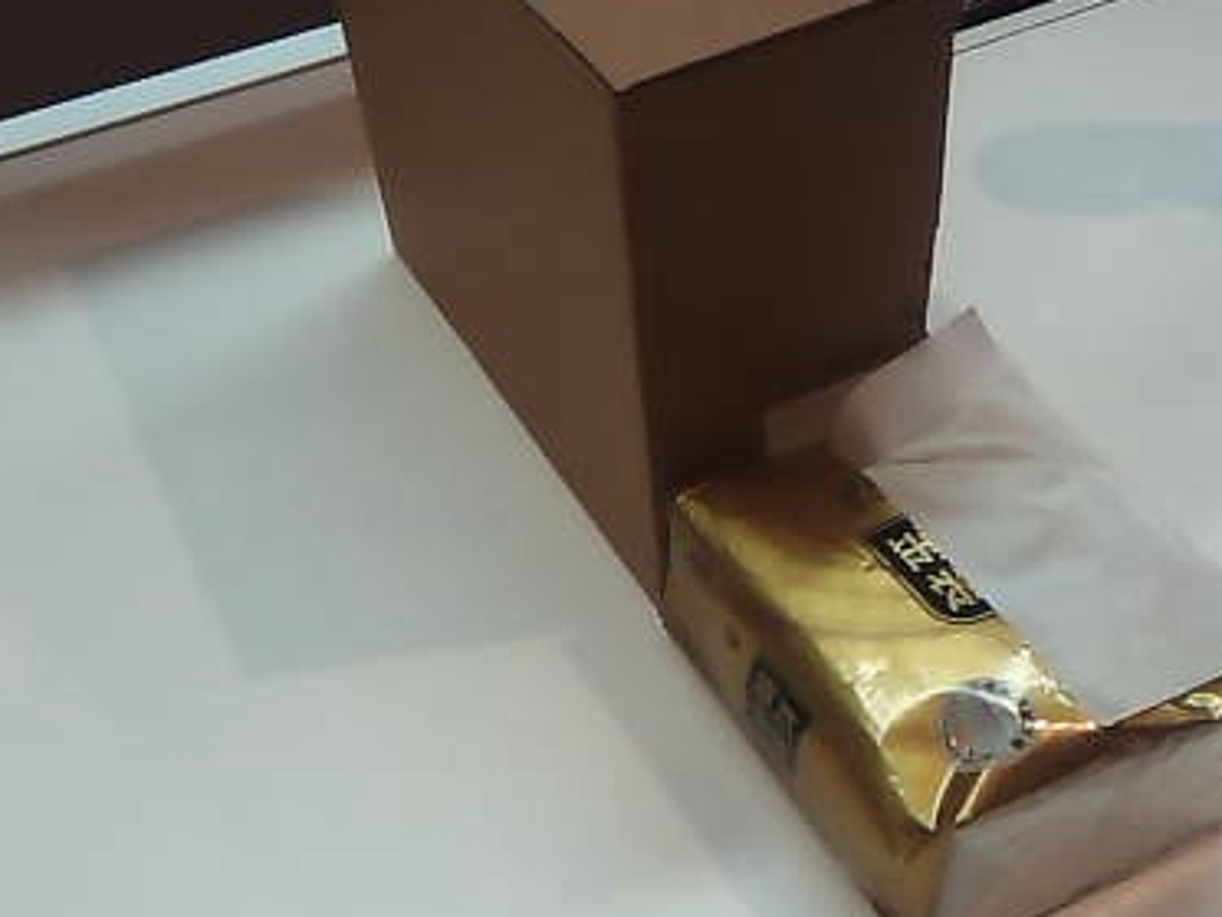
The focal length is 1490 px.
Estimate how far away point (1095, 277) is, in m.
0.56
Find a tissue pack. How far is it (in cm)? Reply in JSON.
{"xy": [931, 747], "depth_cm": 34.5}
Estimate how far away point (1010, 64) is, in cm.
67.2
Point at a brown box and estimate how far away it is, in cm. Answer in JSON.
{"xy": [652, 93], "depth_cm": 32.9}
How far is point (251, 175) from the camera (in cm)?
65.6
